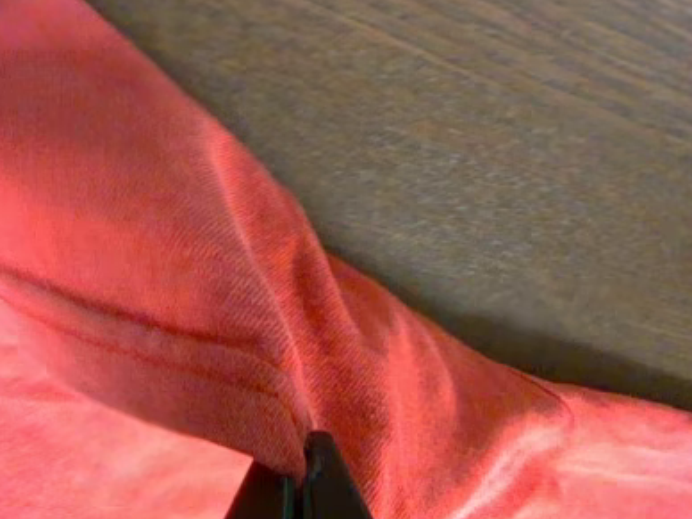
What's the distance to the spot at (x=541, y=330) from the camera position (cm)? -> 20.3
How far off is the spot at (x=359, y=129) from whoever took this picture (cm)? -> 17.2
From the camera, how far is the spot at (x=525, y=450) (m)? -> 0.192
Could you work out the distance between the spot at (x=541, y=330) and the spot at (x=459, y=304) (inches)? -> 1.3
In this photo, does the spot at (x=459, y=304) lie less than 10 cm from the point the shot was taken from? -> no
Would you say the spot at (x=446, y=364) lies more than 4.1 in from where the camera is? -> yes
